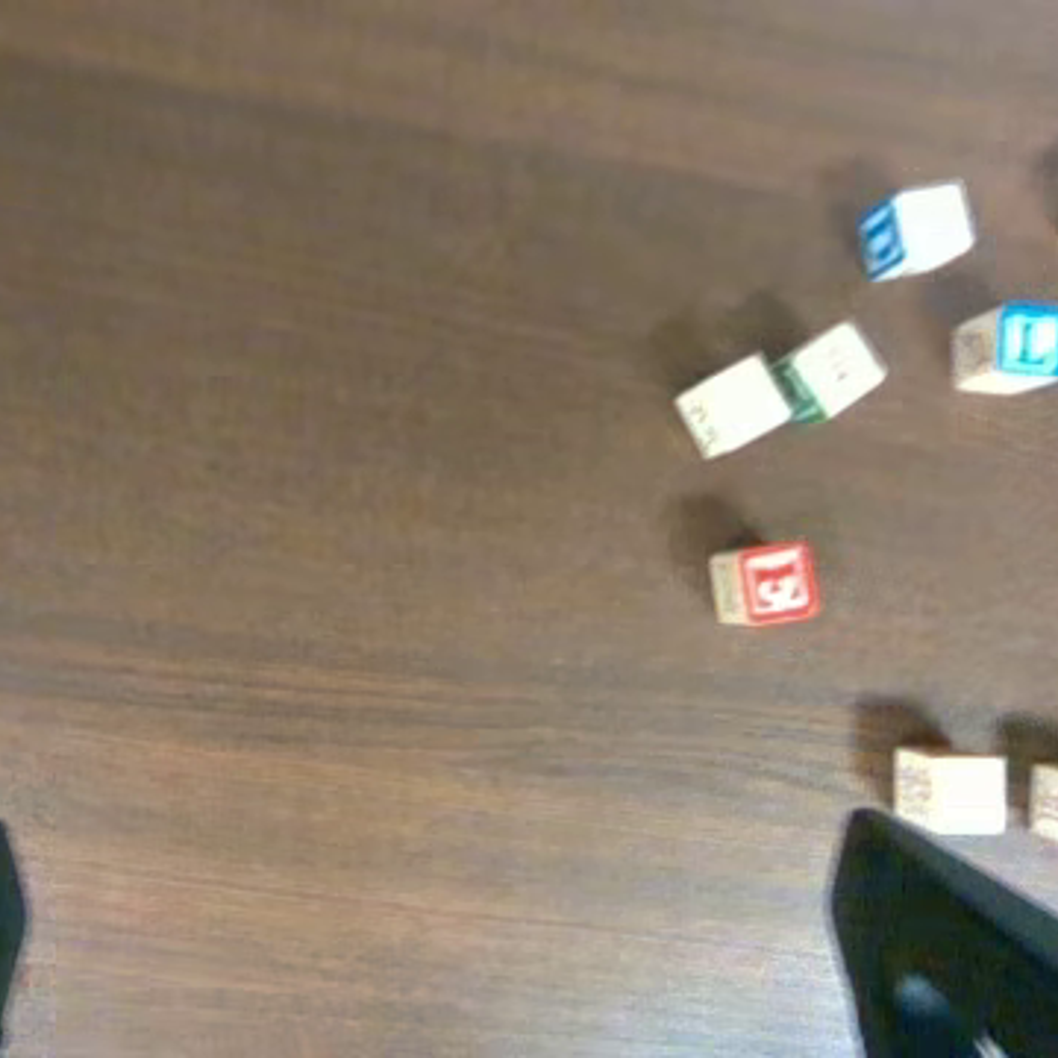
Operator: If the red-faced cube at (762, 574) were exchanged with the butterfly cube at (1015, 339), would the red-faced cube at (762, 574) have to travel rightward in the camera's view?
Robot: yes
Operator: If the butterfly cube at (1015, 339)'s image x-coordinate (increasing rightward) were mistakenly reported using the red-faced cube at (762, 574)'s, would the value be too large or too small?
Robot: too small
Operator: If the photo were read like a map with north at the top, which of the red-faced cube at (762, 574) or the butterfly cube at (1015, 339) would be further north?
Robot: the butterfly cube
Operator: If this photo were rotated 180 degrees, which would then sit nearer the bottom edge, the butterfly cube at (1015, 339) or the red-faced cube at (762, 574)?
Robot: the butterfly cube
